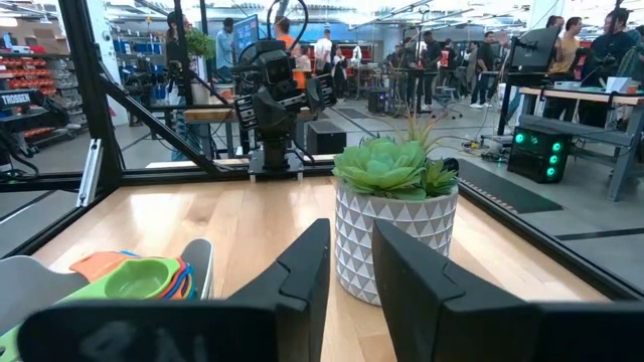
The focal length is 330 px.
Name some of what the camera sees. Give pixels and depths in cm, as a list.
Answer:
- green cup (141, 277): 27.4 cm

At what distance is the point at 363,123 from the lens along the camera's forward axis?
5.05 m

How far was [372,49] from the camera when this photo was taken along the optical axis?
5.35 m

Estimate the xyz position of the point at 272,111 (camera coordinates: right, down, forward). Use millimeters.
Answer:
(-87, -121, 573)

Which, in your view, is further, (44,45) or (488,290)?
(44,45)

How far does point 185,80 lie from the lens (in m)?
2.14

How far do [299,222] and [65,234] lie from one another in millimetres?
370

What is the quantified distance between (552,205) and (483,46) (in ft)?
10.60

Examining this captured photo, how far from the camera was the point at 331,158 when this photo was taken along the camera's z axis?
0.86 meters

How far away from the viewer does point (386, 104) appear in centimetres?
560.2

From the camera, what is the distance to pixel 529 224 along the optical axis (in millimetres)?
493

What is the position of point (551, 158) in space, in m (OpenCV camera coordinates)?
(2.236, -0.210, 3.143)

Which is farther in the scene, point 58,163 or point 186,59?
point 58,163

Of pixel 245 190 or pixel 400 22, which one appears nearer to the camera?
pixel 245 190

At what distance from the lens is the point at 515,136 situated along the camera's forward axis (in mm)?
3507

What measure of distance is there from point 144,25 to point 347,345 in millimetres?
5150

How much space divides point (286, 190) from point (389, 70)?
522.6cm

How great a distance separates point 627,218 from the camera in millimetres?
2406
